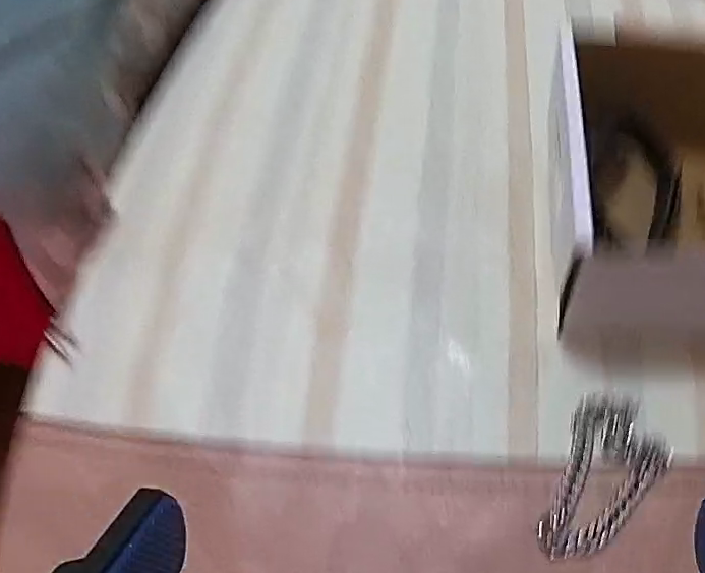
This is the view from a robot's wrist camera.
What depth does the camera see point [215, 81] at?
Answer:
36.9 centimeters
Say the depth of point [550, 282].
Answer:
26.7 centimeters
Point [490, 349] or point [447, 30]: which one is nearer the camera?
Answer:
Point [490, 349]
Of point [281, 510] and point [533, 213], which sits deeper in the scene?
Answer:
Point [533, 213]
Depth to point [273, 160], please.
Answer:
32.7 centimeters
